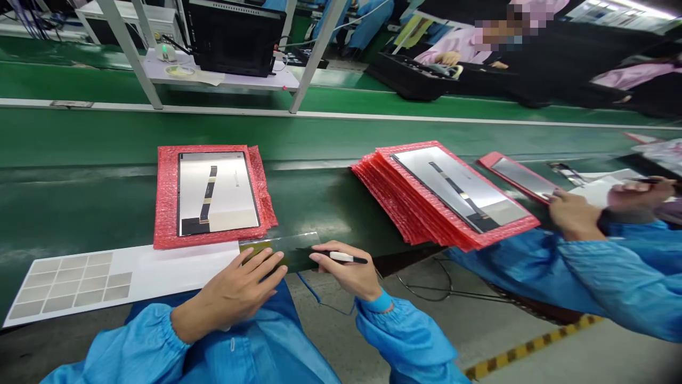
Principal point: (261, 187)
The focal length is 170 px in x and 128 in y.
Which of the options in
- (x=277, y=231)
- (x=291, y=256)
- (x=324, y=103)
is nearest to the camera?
(x=291, y=256)

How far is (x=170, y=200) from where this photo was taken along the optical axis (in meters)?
0.330

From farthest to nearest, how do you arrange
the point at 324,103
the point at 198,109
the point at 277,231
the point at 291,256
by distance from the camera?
the point at 324,103 → the point at 198,109 → the point at 277,231 → the point at 291,256

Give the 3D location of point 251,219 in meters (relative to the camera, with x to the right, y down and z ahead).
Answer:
(-0.019, 0.082, 0.331)

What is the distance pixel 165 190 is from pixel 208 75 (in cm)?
49.6

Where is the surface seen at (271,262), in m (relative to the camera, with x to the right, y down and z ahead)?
(0.016, 0.168, 0.290)

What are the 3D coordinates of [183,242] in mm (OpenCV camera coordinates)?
(-140, 128, 299)

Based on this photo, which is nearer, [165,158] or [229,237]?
[229,237]

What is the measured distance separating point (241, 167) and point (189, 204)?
155 mm

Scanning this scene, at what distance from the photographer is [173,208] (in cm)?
32.4

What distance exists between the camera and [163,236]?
0.969 feet

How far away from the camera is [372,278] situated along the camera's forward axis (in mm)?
265

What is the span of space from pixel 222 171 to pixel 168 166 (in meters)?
0.116

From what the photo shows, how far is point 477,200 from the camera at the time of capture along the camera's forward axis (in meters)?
0.324

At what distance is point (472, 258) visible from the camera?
705 mm

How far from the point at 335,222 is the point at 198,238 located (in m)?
0.304

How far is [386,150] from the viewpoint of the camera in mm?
387

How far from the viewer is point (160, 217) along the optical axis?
30.8 centimetres

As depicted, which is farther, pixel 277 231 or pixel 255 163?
pixel 255 163

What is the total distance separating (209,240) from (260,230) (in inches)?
3.80

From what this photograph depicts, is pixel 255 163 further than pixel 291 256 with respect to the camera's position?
Yes

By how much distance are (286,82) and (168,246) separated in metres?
0.717

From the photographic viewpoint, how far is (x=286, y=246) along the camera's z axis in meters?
0.345
